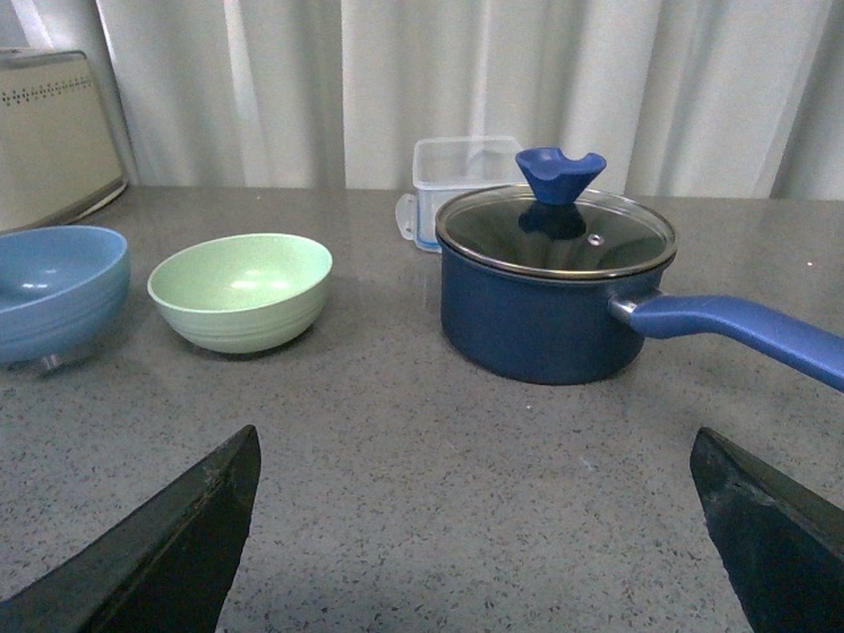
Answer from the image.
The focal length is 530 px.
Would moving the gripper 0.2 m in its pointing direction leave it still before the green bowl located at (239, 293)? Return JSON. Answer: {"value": true}
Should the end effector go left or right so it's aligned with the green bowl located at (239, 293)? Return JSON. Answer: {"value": "left"}
